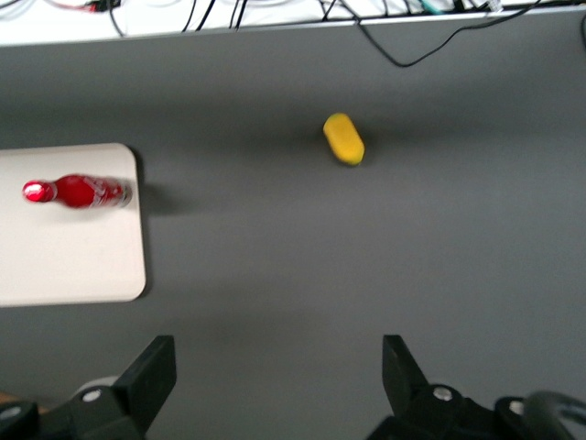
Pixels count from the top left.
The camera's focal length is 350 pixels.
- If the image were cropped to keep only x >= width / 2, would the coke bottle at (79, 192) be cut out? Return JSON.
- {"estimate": "yes"}
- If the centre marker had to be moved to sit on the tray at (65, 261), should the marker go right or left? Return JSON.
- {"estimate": "left"}
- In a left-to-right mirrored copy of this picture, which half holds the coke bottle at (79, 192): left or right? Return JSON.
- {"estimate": "right"}
